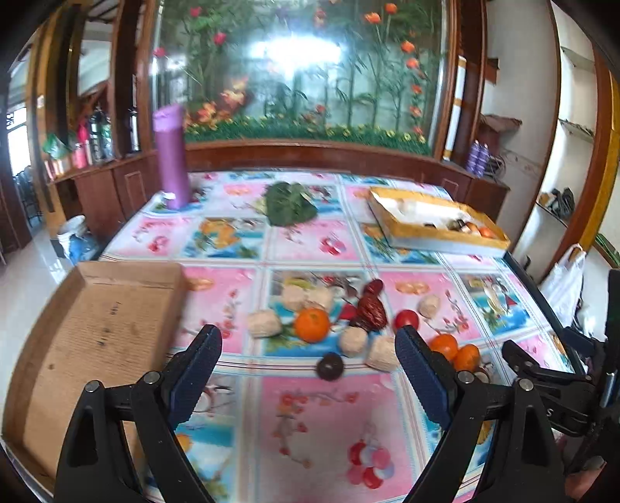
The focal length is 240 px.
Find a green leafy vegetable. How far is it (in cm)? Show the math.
Position in the image: (289, 203)
Edges: (283, 182), (295, 224)
Size in the image = sqrt((295 - 283)^2 + (224 - 182)^2) = 44 px
True size ≈ 7.8 cm
Depth = focal length * true size / size in the image = 240 * 7.8 / 44 = 42.5 cm
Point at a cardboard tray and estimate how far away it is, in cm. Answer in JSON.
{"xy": [111, 313], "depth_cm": 21.4}
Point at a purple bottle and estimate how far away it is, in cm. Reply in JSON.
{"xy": [169, 117], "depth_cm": 32.7}
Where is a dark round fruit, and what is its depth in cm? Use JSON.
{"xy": [330, 367], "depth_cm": 19.1}
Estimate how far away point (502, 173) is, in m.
1.185
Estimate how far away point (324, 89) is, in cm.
106.3
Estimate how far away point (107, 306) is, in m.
0.220
